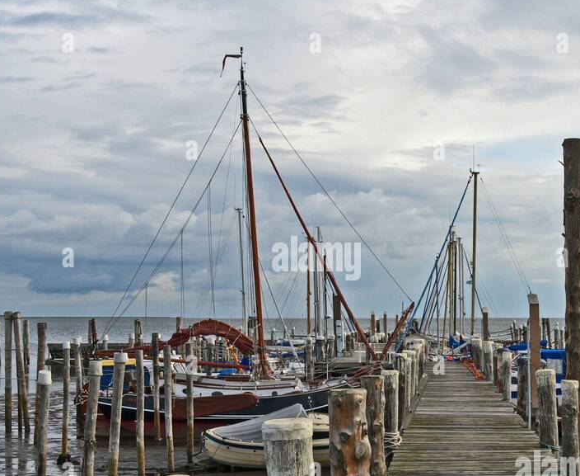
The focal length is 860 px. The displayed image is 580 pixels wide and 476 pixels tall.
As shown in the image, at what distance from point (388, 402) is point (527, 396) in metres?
4.46

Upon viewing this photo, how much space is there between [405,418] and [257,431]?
6.53 m

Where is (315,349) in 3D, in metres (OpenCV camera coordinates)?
(1.20, 5.29, 40.49)

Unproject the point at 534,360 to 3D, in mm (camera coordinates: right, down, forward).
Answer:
(5168, 2579, 17885)

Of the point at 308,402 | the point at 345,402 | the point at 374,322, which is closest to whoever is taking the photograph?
the point at 345,402

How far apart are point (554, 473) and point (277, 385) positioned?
59.7 feet

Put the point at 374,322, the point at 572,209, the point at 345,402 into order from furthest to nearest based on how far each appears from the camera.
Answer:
the point at 374,322
the point at 572,209
the point at 345,402

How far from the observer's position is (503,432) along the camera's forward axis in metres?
13.8

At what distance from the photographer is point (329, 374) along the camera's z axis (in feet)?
98.0

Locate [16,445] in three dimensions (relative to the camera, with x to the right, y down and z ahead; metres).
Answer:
(-8.69, 6.57, 27.14)

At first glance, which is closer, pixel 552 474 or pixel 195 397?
pixel 552 474

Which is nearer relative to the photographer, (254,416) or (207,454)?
(207,454)

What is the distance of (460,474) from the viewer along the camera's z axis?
10.7 m

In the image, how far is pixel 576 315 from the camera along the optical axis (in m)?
12.7

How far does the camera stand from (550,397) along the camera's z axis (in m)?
12.1

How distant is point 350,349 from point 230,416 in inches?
619

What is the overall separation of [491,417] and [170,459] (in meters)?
8.24

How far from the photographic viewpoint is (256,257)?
2625 centimetres

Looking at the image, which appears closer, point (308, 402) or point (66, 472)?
point (66, 472)

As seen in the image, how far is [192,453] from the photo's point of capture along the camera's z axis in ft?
72.3

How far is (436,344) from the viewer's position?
44690 mm

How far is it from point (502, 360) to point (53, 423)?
2045cm

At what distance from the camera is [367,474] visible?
7.85 meters
